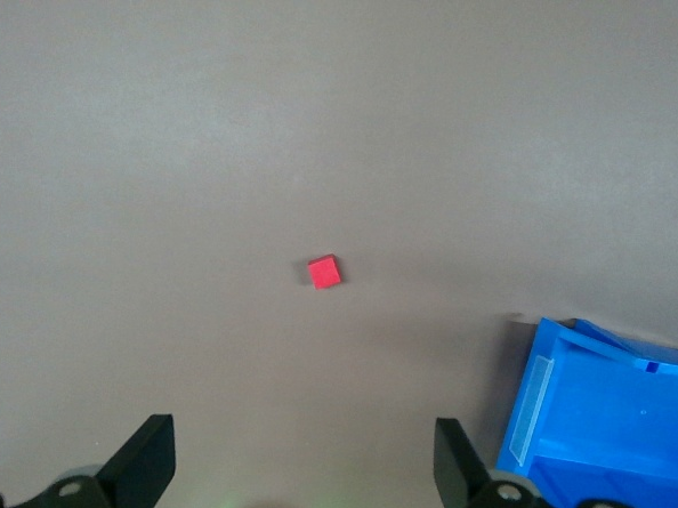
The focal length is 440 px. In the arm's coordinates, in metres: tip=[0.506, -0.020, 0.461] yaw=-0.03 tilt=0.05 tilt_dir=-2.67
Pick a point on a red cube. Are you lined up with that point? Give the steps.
Red cube: pixel (323, 268)
Where the gripper would land: (341, 286)
Error right in the image ~ -0.023 m
Error up in the image ~ 0.026 m
Image right, in the arm's axes = (cos(yaw), sin(yaw)) = (cos(-0.03), sin(-0.03)) = (1.000, -0.030)
Image up, in the arm's axes = (-sin(yaw), cos(yaw)) = (0.030, 1.000)
Move = error right * image right + error up * image up = -0.023 * (1.000, -0.030) + 0.026 * (0.030, 1.000) = (-0.022, 0.027) m
Goal = tip + move = (0.506, -0.020) + (-0.022, 0.027) = (0.484, 0.007) m
Distance to move = sqrt((-0.022)**2 + 0.027**2) = 0.035 m
Lined up (within 0.02 m)? 0.035 >= 0.02, so no
